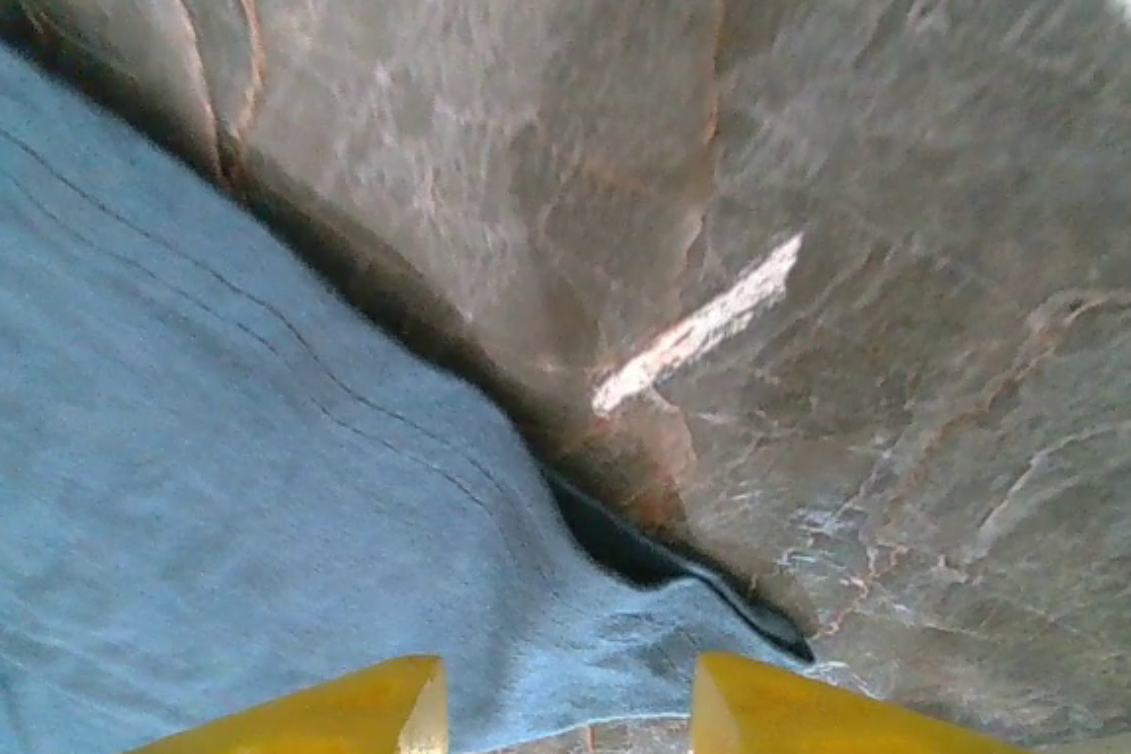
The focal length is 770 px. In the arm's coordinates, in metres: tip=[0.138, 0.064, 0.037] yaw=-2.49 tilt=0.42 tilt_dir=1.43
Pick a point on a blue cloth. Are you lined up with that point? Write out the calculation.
Blue cloth: at (210, 502)
Where the gripper would land: (622, 528)
Gap right in the picture ~ -0.074 m
Gap up in the picture ~ -0.016 m, ignoring height (the point only appears above the landing spot because of the viewpoint)
Picture right, in the arm's axes = (cos(yaw), sin(yaw)) = (cos(-2.49), sin(-2.49)) = (-0.795, -0.606)
Picture up, in the arm's axes = (-sin(yaw), cos(yaw)) = (0.606, -0.795)
Move = gap right * picture right + gap up * picture up = -0.074 * (-0.795, -0.606) + (-0.016) * (0.606, -0.795) = (0.049, 0.058) m
Target = tip + move = (0.138, 0.064) + (0.049, 0.058) = (0.187, 0.122) m
Length of the move = sqrt(0.049**2 + 0.058**2) = 0.076 m
Lined up (within 0.02 m)? 0.076 >= 0.02, so no
